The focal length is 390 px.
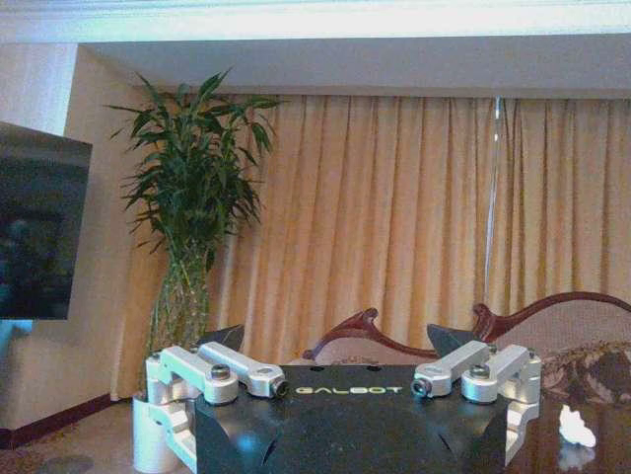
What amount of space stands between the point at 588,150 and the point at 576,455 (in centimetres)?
255.1

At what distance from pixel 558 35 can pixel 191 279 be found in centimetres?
219.3

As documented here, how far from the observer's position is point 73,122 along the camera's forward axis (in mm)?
2261

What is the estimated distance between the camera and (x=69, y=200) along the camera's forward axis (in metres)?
2.013

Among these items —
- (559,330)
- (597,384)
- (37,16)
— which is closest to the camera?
(597,384)

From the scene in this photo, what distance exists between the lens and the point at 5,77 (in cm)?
229.9

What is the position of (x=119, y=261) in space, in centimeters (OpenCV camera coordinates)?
(-140.4, 13.5, 273.5)

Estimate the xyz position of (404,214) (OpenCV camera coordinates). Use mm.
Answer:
(581, -182, 2598)

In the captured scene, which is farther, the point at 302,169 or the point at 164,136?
the point at 302,169

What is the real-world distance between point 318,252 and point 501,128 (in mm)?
1474

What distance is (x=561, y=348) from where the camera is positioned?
1.797 m

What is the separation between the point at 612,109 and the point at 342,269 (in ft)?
6.685

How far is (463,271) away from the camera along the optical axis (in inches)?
97.46

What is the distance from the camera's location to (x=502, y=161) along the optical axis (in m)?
2.544

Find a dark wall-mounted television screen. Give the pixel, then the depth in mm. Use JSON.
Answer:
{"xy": [39, 231], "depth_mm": 1917}

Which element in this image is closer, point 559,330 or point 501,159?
point 559,330

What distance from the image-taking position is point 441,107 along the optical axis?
8.703 feet

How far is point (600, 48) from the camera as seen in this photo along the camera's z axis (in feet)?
6.248
